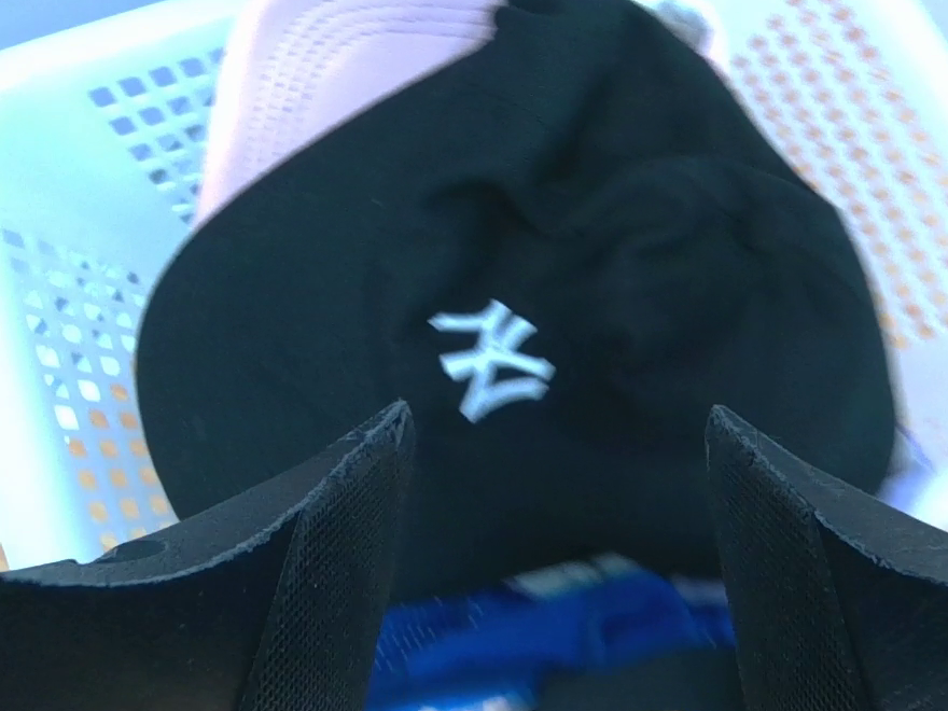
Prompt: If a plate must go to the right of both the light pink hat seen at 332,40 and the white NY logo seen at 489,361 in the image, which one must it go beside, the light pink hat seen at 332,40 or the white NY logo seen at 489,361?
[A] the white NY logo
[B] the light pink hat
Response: [A]

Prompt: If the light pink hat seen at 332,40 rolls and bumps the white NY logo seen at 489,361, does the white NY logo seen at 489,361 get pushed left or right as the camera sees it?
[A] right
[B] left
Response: [A]

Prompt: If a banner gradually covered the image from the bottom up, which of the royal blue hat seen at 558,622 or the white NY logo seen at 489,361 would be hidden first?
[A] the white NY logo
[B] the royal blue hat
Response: [B]

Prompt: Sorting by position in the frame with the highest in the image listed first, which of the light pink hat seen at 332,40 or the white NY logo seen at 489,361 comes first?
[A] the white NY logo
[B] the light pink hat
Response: [B]

